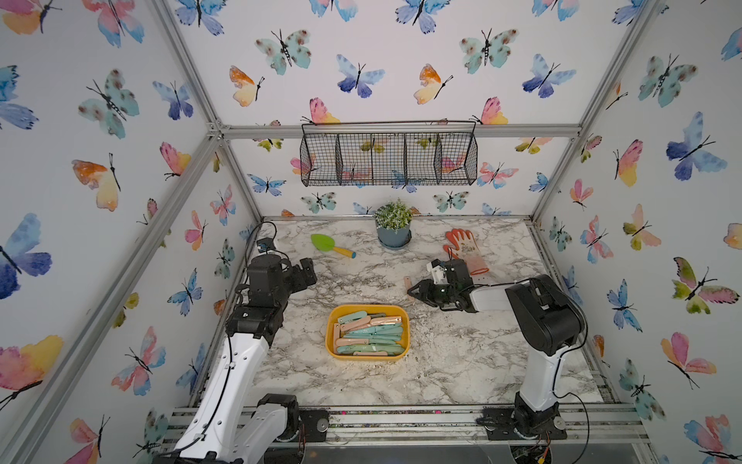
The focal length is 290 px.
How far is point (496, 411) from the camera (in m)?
0.769
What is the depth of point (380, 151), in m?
0.991
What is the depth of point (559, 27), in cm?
75.2
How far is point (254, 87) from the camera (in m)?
0.869
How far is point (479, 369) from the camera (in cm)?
85.0
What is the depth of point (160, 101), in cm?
75.2
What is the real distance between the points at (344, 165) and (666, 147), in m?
0.872
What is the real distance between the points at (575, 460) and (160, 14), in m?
1.467
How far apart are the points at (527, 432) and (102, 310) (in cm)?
91.3
